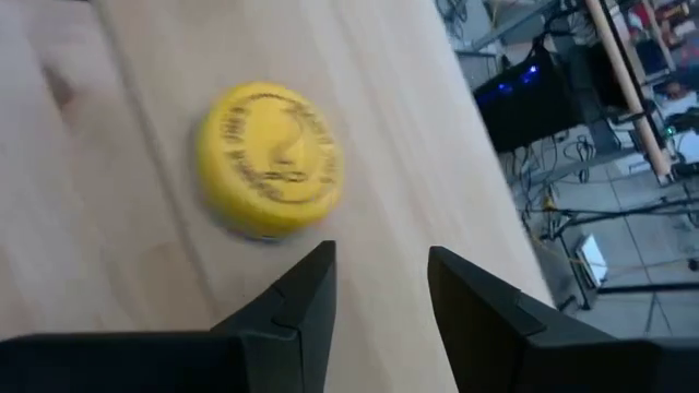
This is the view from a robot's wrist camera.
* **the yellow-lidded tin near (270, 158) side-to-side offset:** left 1.3 inches
